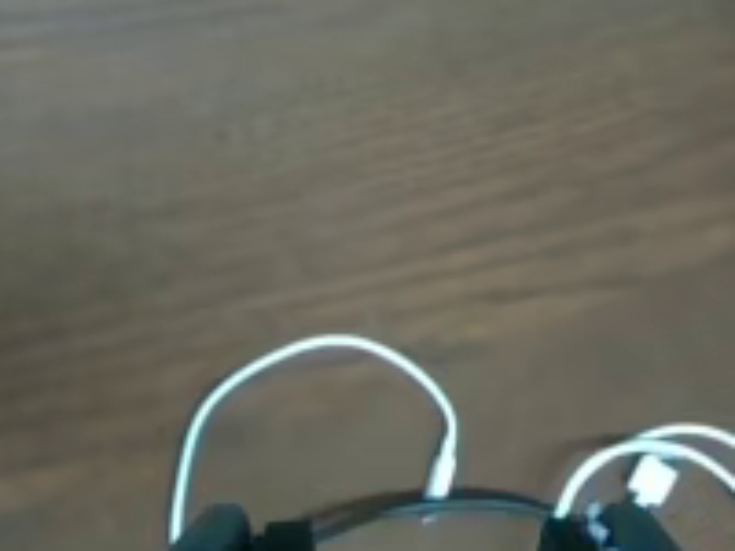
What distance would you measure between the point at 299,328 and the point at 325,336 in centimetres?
1.1

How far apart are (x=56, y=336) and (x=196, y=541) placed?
0.390 meters

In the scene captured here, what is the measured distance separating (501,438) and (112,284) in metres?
0.163

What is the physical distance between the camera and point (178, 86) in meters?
0.524

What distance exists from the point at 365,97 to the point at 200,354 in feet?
0.469

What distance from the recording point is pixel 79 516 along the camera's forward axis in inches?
17.07

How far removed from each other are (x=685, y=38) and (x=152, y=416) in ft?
1.030

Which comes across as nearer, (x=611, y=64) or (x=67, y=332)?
(x=67, y=332)

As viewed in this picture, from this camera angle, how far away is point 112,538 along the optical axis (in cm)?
43.2

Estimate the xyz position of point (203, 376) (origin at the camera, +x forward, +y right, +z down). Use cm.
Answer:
(46.3, -6.1, 3.7)

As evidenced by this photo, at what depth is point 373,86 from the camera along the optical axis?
21.16 inches

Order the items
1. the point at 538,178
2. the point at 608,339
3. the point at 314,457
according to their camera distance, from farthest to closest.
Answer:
the point at 538,178 > the point at 608,339 > the point at 314,457

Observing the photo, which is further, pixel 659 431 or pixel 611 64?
pixel 611 64

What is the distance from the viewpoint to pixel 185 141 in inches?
20.13

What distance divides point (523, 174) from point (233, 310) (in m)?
0.142

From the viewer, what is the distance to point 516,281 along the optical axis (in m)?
0.498

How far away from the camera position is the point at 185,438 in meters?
0.450

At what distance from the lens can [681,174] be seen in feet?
1.755

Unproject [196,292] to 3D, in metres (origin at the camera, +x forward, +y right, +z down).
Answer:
(0.479, -0.067, 0.005)

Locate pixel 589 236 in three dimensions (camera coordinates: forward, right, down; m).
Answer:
(0.514, 0.097, -0.017)

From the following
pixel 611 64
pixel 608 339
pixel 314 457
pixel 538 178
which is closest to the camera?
pixel 314 457

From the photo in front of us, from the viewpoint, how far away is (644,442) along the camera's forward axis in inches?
18.54

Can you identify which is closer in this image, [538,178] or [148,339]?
[148,339]
